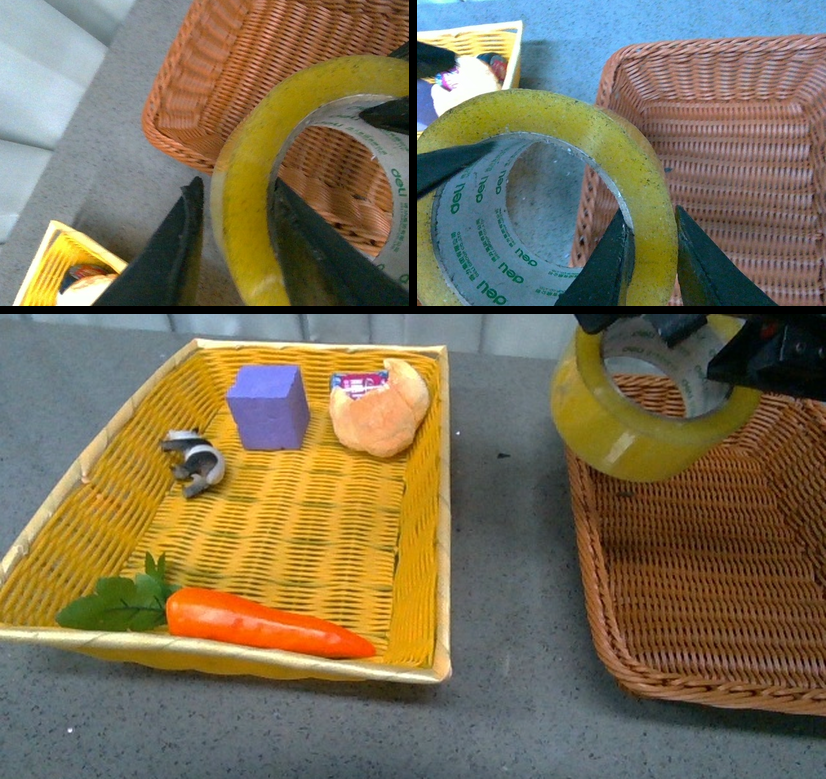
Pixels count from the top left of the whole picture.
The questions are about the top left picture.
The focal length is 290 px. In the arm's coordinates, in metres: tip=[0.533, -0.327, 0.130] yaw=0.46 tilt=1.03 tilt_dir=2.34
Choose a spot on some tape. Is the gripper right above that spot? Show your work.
Tape: at (246, 247)
Going straight down, the gripper lands at: (233, 187)
Gap right in the picture ≈ 0.005 m
Gap up in the picture ≈ -0.020 m
Picture right, in the arm's axes = (cos(yaw), sin(yaw)) = (cos(0.46), sin(0.46)) = (0.896, 0.444)
Picture up, in the arm's axes = (-sin(yaw), cos(yaw)) = (-0.444, 0.896)
Move = gap right × picture right + gap up × picture up = 0.005 × (0.896, 0.444) + (-0.020) × (-0.444, 0.896) = (0.013, -0.016) m
Target = tip + move = (0.533, -0.327) + (0.013, -0.016) = (0.546, -0.343) m
Length of the move = √(0.013² + (-0.016)²) = 0.021 m
Lined up (within 0.02 m)? 0.021 ≥ 0.02, so no
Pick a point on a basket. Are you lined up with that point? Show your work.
Basket: at (189, 50)
Going straight down, the gripper lands at: (233, 187)
Gap right in the picture ≈ -0.082 m
Gap up in the picture ≈ 0.175 m
Picture right, in the arm's axes = (cos(yaw), sin(yaw)) = (cos(0.46), sin(0.46)) = (0.896, 0.444)
Picture up, in the arm's axes = (-sin(yaw), cos(yaw)) = (-0.444, 0.896)
Move = gap right × picture right + gap up × picture up = -0.082 × (0.896, 0.444) + 0.175 × (-0.444, 0.896) = (-0.151, 0.120) m
Target = tip + move = (0.533, -0.327) + (-0.151, 0.120) = (0.382, -0.207) m
Length of the move = √((-0.151)² + 0.120²) = 0.193 m
Lined up (within 0.02 m)? 0.193 ≥ 0.02, so no
